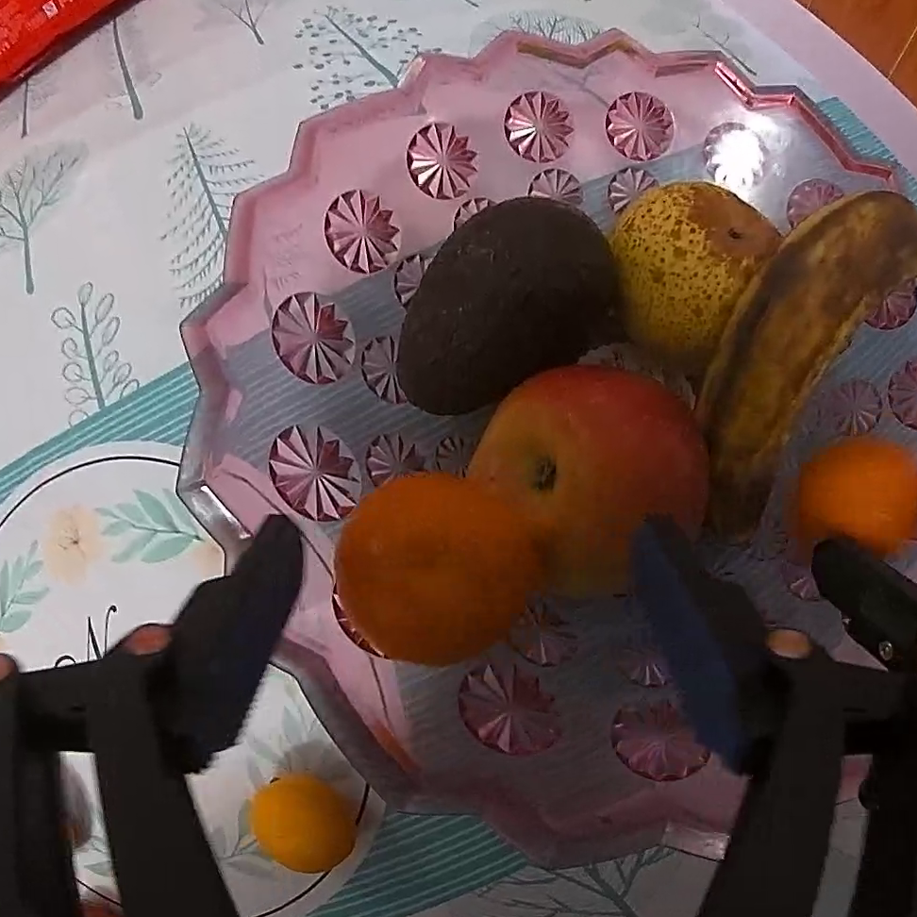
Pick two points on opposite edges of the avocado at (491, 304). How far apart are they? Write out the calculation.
Physical size ≈ 7.5 cm
Edge pixels: (397, 353), (609, 245)
Size in pixels = √((609 − 397)² + (353 − 245)²) = 238 px
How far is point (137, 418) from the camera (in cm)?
21.0
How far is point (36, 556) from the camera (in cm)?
18.5
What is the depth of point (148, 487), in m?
0.198
